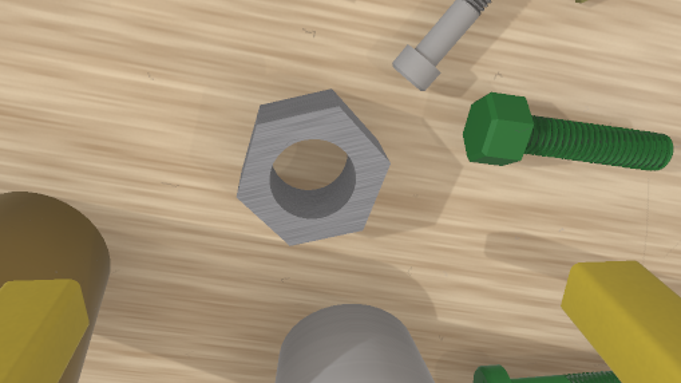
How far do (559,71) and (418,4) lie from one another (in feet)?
0.161

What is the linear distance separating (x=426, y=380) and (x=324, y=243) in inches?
2.15

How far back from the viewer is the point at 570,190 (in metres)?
0.172

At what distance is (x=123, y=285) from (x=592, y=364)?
188 mm

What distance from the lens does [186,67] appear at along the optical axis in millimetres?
141

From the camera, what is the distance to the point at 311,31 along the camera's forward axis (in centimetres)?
14.1

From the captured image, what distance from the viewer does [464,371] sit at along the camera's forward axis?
0.203 m

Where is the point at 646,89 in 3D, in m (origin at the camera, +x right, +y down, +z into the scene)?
(0.095, -0.032, 0.159)

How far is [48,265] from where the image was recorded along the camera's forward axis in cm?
12.4

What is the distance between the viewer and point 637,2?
148mm

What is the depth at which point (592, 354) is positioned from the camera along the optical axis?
205 mm

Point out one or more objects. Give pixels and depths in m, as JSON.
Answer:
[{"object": "bolt", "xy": [455, 23], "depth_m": 0.135}, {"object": "nut", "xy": [324, 202], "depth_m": 0.151}]

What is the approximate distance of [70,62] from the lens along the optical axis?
0.136 meters

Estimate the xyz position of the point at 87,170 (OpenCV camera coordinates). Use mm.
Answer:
(-80, -7, 150)
